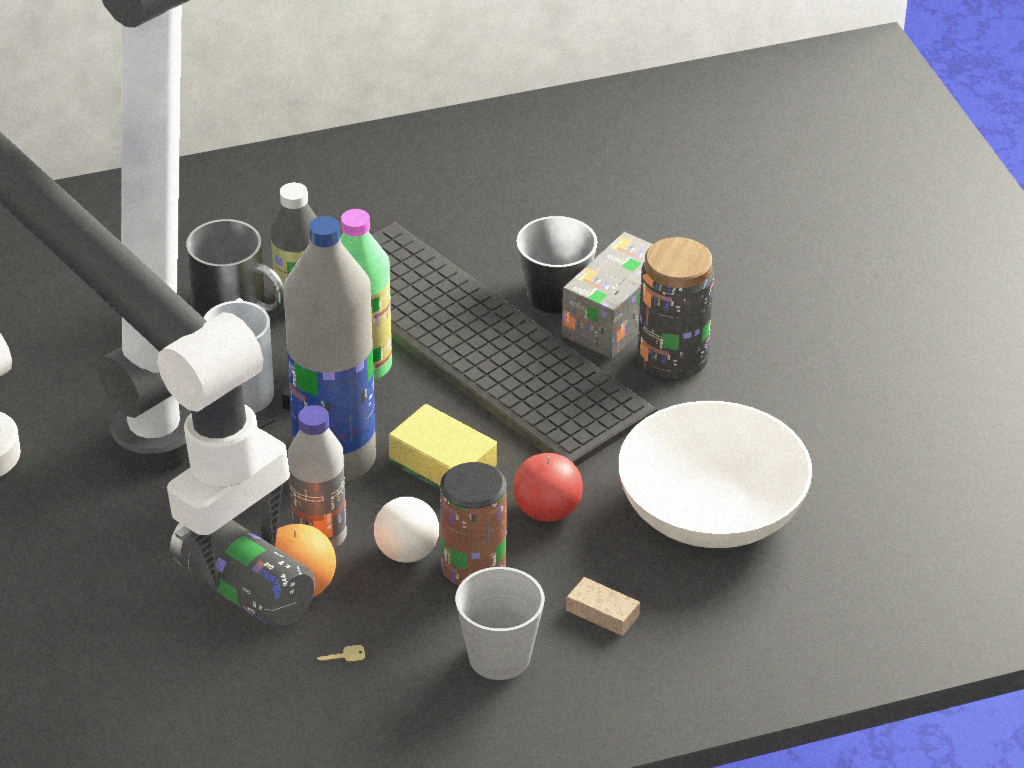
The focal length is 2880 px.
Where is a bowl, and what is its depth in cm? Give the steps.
Pixel: (714, 473)
Endpoints: (620, 474), (811, 474)
Size in pixels = 811 - 620 = 191 px
True size ≈ 19.7 cm
Distance = focal length · true size / size in pixels = 2880 · 19.7 / 191 = 297.0 cm
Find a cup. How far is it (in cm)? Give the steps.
Pixel: (499, 620)
Endpoints: (500, 567), (500, 679)
Size in pixels = 679 - 567 = 112 px
True size ≈ 10.9 cm
Distance = focal length · true size / size in pixels = 2880 · 10.9 / 112 = 280.3 cm
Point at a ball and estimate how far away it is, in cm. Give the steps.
Pixel: (406, 529)
Endpoints: (406, 497), (406, 562)
Size in pixels = 562 - 497 = 65 px
True size ≈ 6.6 cm
Distance = focal length · true size / size in pixels = 2880 · 6.6 / 65 = 292.4 cm
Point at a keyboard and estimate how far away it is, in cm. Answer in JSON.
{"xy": [503, 355], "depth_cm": 315.9}
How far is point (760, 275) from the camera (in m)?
3.29
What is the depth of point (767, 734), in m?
2.77
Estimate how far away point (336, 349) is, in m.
2.91
